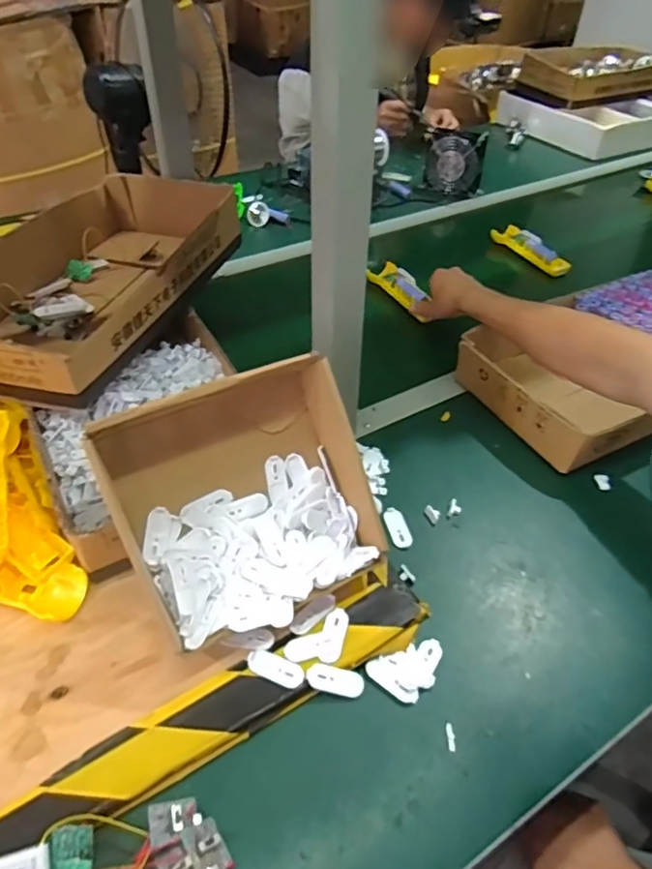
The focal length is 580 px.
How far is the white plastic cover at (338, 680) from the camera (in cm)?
49.1
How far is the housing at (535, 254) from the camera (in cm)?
107.6
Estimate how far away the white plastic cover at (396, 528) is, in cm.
61.6
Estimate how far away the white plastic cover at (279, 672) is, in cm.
49.0
